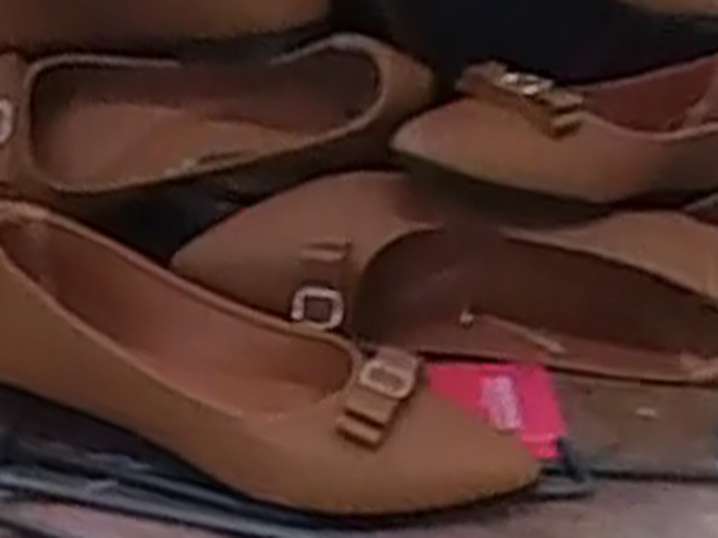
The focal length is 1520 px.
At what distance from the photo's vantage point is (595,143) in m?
0.71

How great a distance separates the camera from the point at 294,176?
2.410 feet

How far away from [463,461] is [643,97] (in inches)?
11.50

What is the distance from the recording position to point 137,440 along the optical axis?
25.22 inches

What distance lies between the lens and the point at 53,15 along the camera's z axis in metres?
0.73

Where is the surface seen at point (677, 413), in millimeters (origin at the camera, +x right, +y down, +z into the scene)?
(147, 68, 721)

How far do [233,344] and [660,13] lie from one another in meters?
0.29

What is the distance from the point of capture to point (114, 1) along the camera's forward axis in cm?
71.3

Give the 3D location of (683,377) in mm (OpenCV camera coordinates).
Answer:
(153, 52, 737)

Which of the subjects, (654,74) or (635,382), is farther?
(654,74)

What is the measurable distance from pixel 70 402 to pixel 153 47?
18.8 cm

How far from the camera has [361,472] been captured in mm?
612

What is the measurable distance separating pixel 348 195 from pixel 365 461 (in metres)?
0.14

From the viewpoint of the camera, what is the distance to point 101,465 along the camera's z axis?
642mm

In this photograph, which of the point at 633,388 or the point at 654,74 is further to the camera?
the point at 654,74

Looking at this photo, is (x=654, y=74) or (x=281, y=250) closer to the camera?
(x=281, y=250)

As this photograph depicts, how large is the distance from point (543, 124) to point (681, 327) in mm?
118

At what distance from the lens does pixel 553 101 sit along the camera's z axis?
27.12 inches

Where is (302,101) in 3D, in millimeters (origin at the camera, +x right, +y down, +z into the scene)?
(-27, -78, 726)

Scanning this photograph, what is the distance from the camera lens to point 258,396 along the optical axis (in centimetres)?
66.4

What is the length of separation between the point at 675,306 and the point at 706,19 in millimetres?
198
